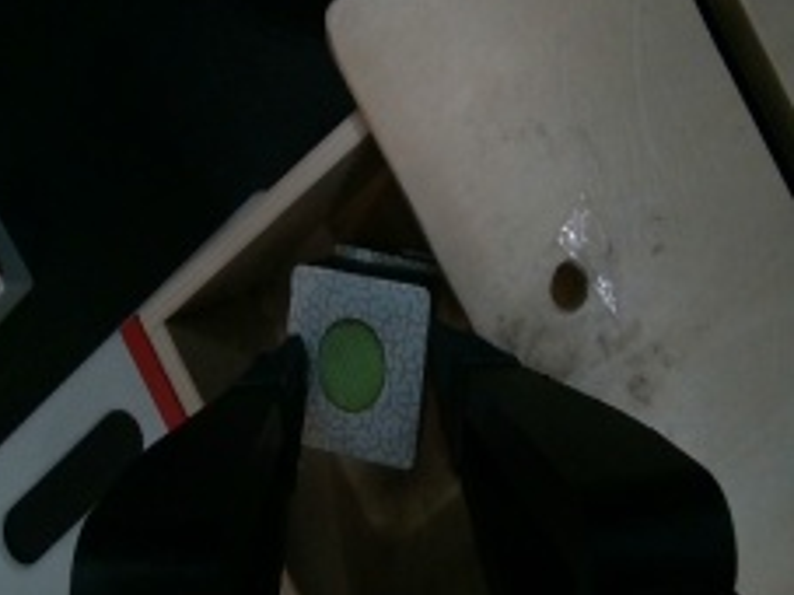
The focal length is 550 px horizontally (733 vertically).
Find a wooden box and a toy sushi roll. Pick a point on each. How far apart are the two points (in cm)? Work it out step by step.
Wooden box: pixel (564, 85), depth ≈ 13.8 cm
Toy sushi roll: pixel (358, 362), depth ≈ 13.3 cm
Difference across the image ≈ 7.4 cm
Depth difference = 13.8 - 13.3 = 0.5 cm
Distance = sqrt(difference across the image^2 + depth difference^2) = sqrt(7.4^2 + 0.5^2) = 7.4 cm
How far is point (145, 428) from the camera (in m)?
0.255
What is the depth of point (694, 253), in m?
0.137
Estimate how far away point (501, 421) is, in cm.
10.1
